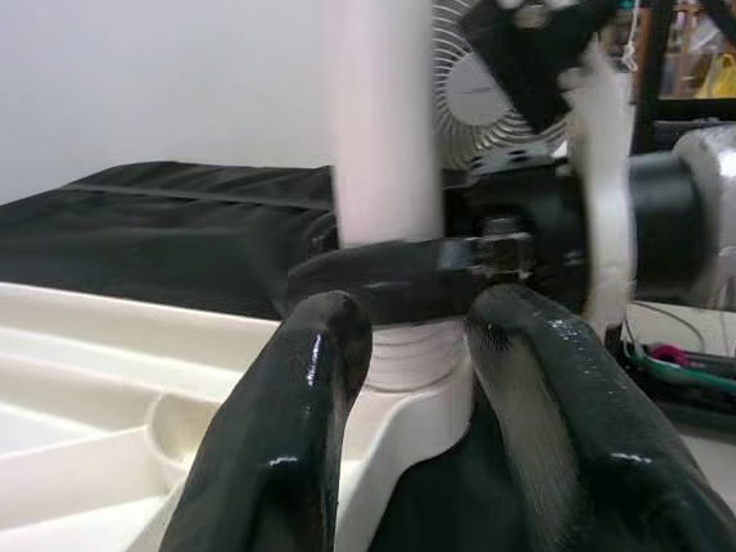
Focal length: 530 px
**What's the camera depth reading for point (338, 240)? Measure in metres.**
About 0.171 m.

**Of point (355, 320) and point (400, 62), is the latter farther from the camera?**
Yep.

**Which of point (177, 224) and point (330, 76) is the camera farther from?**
The more distant is point (177, 224).

